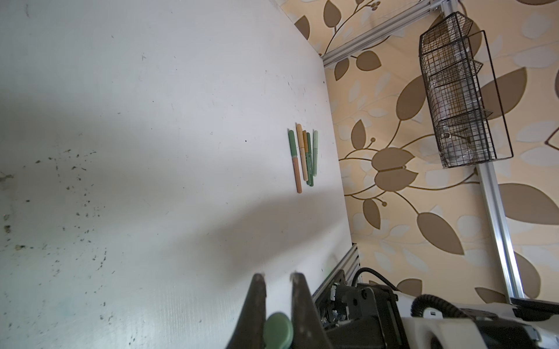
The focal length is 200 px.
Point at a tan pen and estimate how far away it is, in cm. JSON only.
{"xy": [300, 128], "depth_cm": 50.4}
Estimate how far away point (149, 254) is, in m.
0.197
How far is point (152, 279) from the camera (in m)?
0.196
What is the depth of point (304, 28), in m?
0.670
